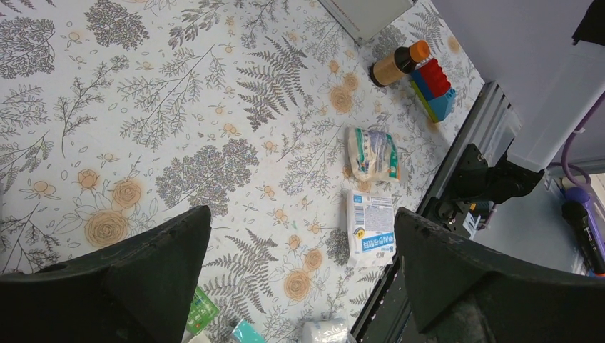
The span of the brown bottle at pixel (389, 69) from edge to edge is 4.1 cm.
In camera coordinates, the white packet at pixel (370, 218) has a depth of 46.5 cm.
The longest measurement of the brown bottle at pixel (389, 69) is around 10.5 cm.
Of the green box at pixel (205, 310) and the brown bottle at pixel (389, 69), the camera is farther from the brown bottle.
